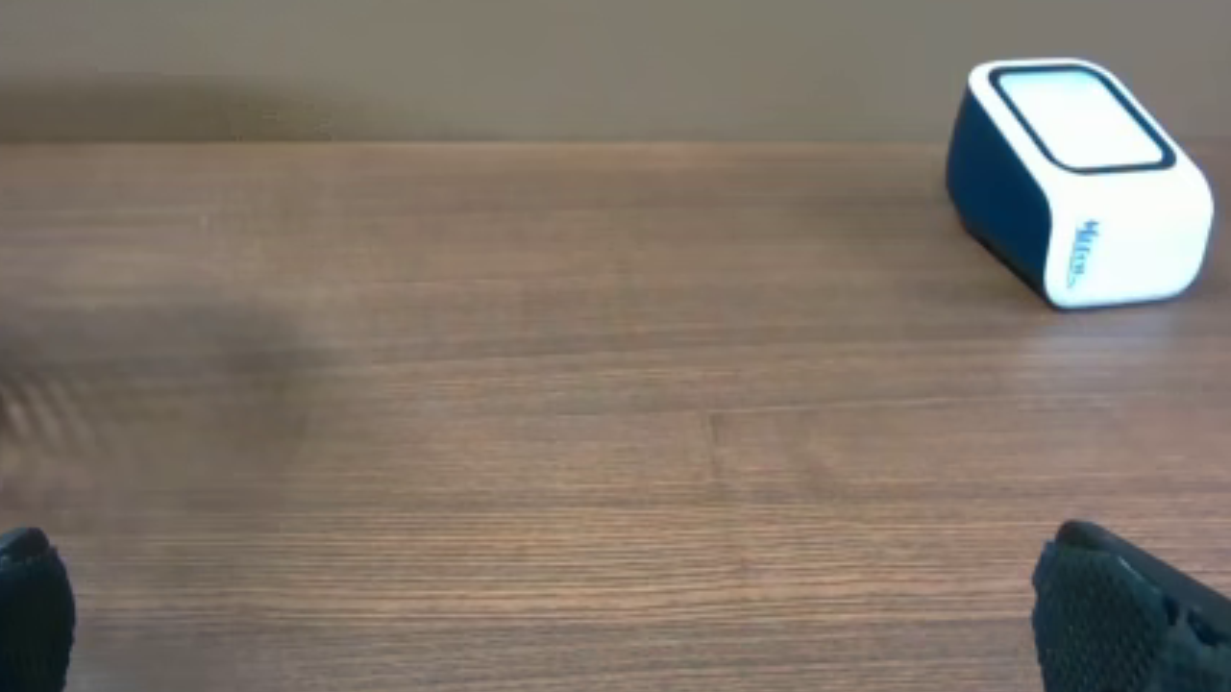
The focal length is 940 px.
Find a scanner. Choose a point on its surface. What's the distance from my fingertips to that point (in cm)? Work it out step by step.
Where the fingertips would meet: pixel (550, 579), depth: about 9.5 cm
Scanner: pixel (1088, 185), depth: about 43.7 cm
Forward = object depth - fingertip depth = 43.7 - 9.5 = 34.2 cm
Right of the fingertips: about 24.9 cm
Down from the fingertips: about -6.3 cm
Straight-line distance = sqrt(forward^2 + right^2 + down^2) = sqrt(34.2^2 + 24.9^2 + (-6.3)^2) = 42.8 cm
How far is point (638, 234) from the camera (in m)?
0.515
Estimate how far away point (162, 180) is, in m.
0.569
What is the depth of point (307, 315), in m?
0.441
